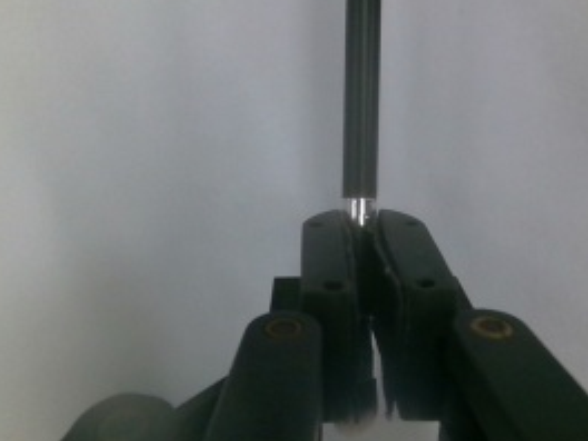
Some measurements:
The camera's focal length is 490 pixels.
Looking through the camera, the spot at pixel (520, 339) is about 6.5 cm away.
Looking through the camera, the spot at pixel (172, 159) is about 14.4 cm away.
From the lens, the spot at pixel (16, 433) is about 14.4 cm away.
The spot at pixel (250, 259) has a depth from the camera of 14.0 cm.
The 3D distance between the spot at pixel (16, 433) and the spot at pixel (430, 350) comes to 13.1 cm.
